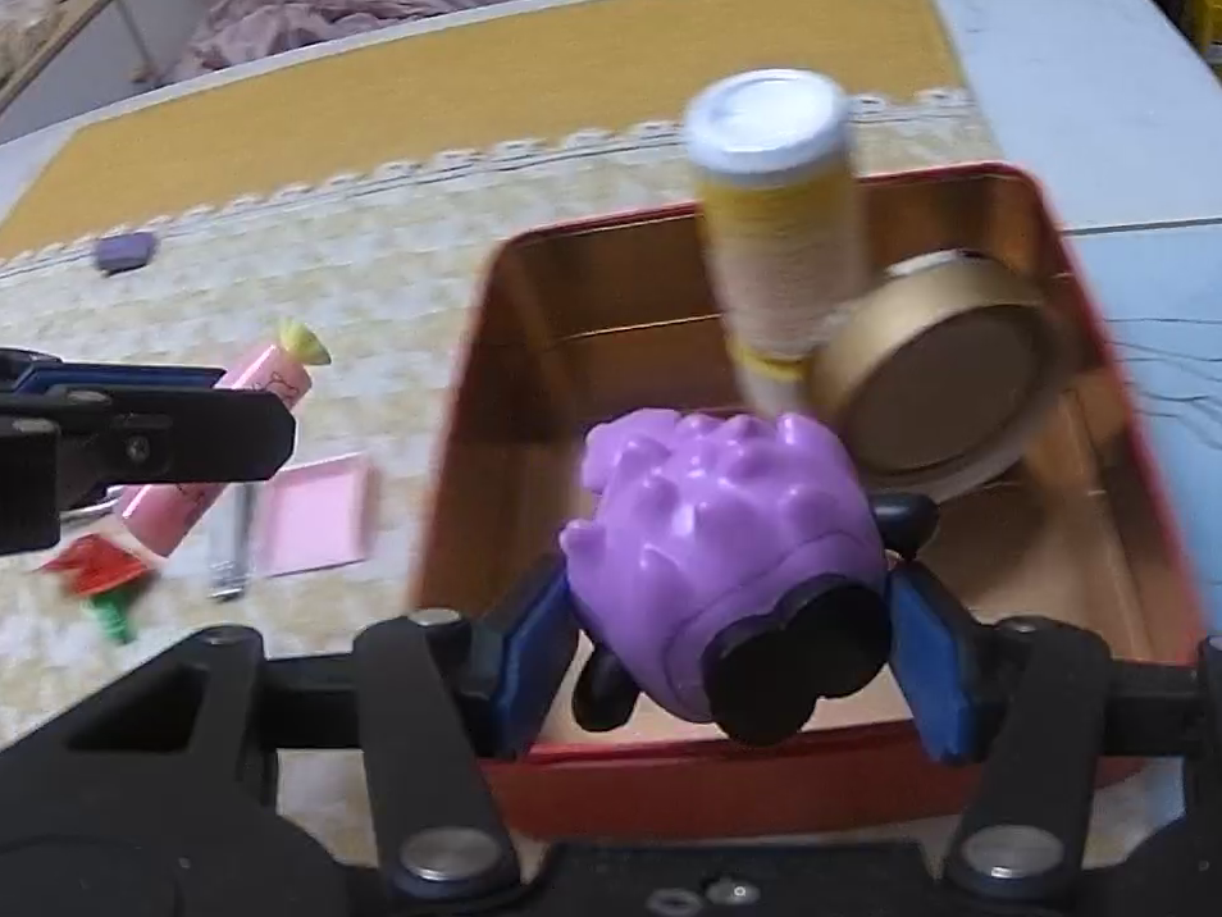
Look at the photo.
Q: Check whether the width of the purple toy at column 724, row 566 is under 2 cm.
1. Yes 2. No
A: 2.
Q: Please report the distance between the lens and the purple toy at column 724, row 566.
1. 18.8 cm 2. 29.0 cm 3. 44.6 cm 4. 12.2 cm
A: 4.
